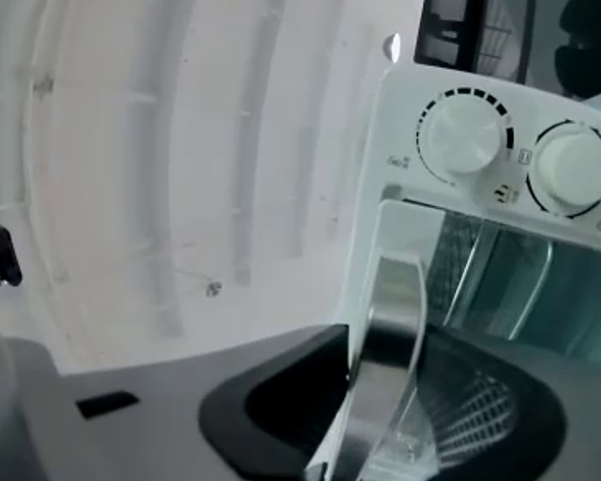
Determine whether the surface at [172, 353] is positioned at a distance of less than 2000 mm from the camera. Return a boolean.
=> false
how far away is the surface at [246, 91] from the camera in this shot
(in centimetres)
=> 303.9 cm
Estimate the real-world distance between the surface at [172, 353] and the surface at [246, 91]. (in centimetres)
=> 343.4 cm
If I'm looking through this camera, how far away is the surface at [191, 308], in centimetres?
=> 346.8 cm
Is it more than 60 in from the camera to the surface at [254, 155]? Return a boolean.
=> true
